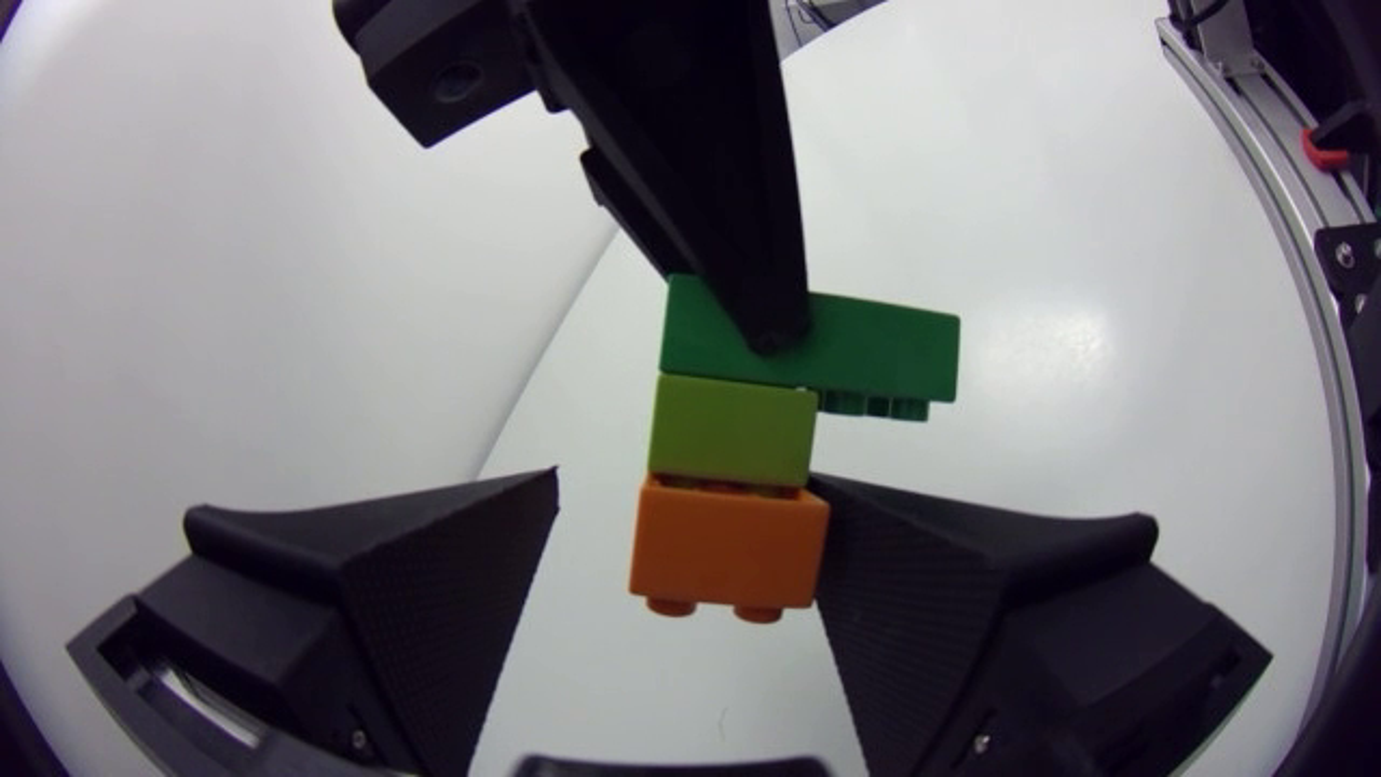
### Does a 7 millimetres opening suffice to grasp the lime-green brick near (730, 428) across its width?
no

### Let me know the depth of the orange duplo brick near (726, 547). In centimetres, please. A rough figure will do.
8 centimetres

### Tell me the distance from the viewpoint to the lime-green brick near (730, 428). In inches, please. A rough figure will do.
3 inches

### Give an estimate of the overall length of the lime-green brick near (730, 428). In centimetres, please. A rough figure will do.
3 centimetres

